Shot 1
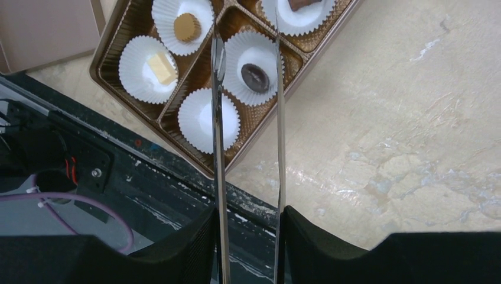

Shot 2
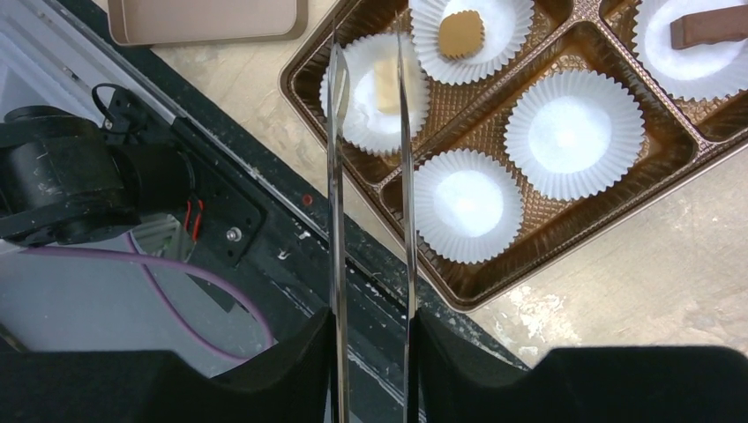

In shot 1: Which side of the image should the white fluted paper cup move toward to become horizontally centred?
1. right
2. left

1

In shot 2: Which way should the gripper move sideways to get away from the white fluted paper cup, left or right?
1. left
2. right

1

